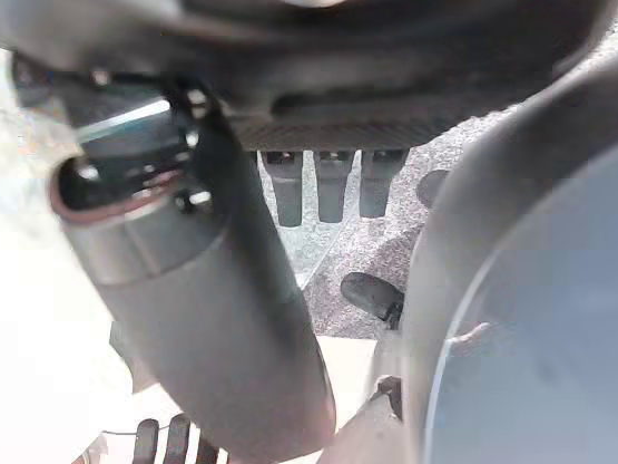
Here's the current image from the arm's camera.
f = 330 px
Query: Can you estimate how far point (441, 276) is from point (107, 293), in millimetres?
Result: 81 millimetres
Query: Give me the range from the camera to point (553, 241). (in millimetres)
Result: 127 millimetres
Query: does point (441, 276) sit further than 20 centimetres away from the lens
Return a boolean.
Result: False
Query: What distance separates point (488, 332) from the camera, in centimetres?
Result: 13.6 centimetres
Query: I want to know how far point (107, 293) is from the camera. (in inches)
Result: 2.5 inches
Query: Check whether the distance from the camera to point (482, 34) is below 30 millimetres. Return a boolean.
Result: False
